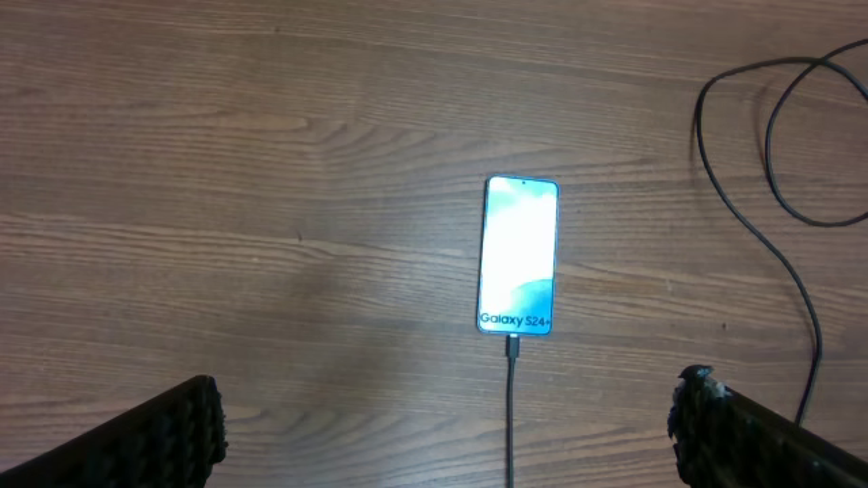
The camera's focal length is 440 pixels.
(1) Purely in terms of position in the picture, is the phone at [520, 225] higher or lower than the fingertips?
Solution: Higher.
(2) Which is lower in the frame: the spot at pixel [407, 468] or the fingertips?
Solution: The spot at pixel [407, 468].
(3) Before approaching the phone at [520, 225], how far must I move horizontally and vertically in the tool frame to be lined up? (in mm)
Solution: 86 mm to the right, 107 mm down.
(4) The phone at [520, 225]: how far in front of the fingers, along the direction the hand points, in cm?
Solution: 34 cm.
